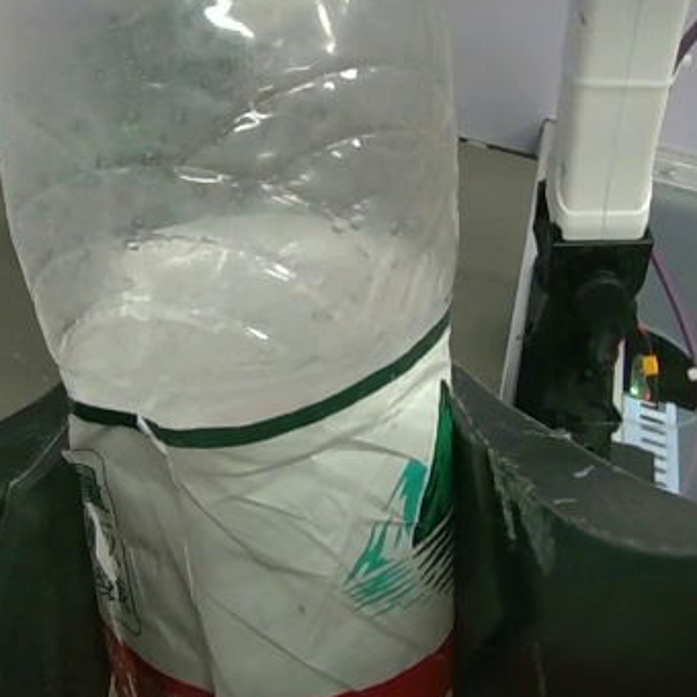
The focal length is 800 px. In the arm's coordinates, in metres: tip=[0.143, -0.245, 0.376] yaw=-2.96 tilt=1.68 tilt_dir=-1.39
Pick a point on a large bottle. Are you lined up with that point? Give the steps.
Large bottle: pixel (218, 35)
Going straight down, the gripper lands at: (271, 356)
Error right in the image: about -0.009 m
Error up in the image: about -0.022 m (measured parallel to the ground, though from here the point appears above the landing spot)
Image right, in the arm's axes = (cos(yaw), sin(yaw)) = (cos(-2.96), sin(-2.96)) = (-0.984, -0.181)
Image up, in the arm's axes = (-sin(yaw), cos(yaw)) = (0.181, -0.984)
Move = error right * image right + error up * image up = -0.009 * (-0.984, -0.181) + (-0.022) * (0.181, -0.984) = (0.005, 0.023) m
New position = tip + move = (0.143, -0.245) + (0.005, 0.023) = (0.148, -0.222) m
Distance to move = sqrt(0.005^2 + 0.023^2) = 0.024 m
Lined up (within 0.02 m)? 0.024 >= 0.02, so no
